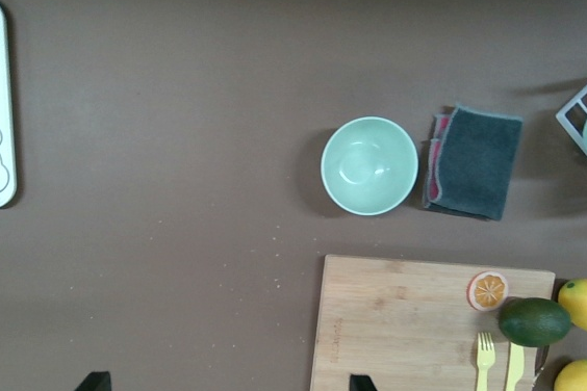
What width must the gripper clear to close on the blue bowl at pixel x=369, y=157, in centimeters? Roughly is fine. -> 12 centimeters.
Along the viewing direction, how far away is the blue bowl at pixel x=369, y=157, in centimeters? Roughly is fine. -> 53 centimeters.
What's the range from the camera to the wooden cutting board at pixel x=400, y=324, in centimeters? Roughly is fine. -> 57 centimeters.
